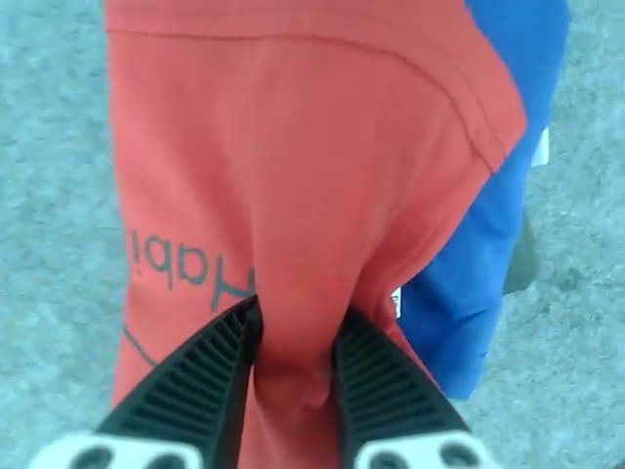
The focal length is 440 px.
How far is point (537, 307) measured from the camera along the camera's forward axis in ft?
0.762

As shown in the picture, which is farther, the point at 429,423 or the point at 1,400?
the point at 1,400

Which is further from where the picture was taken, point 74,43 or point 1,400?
point 1,400

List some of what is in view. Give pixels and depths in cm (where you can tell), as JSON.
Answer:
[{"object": "red shirt", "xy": [294, 176]}, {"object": "blue shirt", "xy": [488, 245], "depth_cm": 14.6}]

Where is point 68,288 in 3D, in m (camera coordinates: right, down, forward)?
(-0.138, 0.029, 0.242)

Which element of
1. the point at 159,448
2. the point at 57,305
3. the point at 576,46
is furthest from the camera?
the point at 57,305

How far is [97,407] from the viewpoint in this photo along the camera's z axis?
0.255 metres

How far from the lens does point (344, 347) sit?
107mm

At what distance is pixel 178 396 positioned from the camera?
8.9 cm

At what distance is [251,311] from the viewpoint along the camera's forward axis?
121 mm

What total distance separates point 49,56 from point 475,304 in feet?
0.753

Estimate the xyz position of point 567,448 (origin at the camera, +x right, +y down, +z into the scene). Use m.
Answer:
(0.138, 0.120, 0.247)

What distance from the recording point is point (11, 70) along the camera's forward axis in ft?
0.727

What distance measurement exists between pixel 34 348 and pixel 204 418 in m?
0.218

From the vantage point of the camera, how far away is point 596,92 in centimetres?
21.3

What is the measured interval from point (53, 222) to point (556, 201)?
0.858 feet

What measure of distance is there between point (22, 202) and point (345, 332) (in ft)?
0.681

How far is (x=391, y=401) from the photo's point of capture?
89 millimetres
